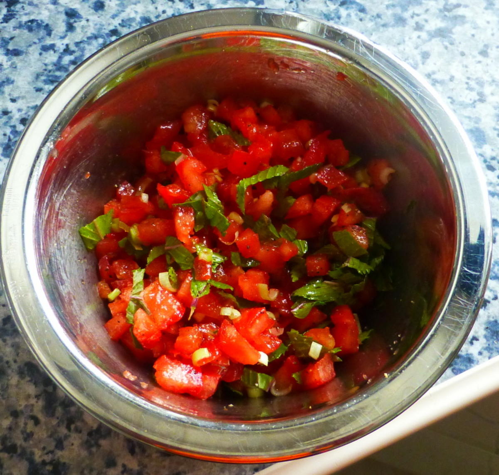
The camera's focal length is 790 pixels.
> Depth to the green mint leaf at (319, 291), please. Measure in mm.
The distance from the camera to the green mint leaf at (319, 291) is 282 mm.
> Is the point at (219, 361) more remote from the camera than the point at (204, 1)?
Nope
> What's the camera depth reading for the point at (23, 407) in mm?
Seen from the camera, the point at (23, 407) lies at a depth of 279 mm.
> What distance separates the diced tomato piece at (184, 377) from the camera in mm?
The picture puts the diced tomato piece at (184, 377) at a depth of 262 mm.
